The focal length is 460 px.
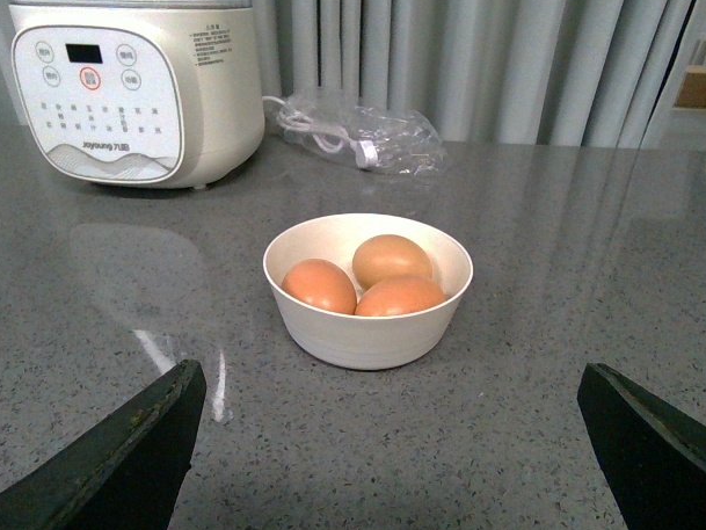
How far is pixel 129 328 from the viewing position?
28.1cm

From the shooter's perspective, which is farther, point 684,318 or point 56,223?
point 56,223

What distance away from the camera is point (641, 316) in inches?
12.09

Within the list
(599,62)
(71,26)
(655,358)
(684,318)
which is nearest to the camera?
(655,358)

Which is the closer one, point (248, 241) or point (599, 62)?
point (248, 241)

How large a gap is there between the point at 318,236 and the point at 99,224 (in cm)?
23.2

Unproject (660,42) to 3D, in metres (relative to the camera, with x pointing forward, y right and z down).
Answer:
(0.601, 0.397, -0.288)

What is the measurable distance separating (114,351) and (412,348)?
0.170 metres

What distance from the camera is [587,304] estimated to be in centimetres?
31.8

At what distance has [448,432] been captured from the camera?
0.218 meters

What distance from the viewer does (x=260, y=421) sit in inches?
8.70

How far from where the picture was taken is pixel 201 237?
15.49 inches

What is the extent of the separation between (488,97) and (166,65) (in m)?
0.466

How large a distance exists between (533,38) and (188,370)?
0.671 metres

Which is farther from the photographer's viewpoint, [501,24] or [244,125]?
[501,24]

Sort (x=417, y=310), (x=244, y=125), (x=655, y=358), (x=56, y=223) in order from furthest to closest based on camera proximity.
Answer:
(x=244, y=125) > (x=56, y=223) > (x=655, y=358) > (x=417, y=310)

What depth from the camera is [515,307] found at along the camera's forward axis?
1.022ft

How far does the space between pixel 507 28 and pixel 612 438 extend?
2.172 ft

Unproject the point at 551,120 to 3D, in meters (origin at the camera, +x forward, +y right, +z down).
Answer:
(0.690, 0.295, -0.215)

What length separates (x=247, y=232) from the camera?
0.405 m

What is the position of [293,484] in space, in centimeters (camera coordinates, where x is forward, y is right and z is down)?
(19.3, -2.5, 9.3)

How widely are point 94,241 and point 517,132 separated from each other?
57.7 cm

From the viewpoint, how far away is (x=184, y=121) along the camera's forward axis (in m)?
0.409
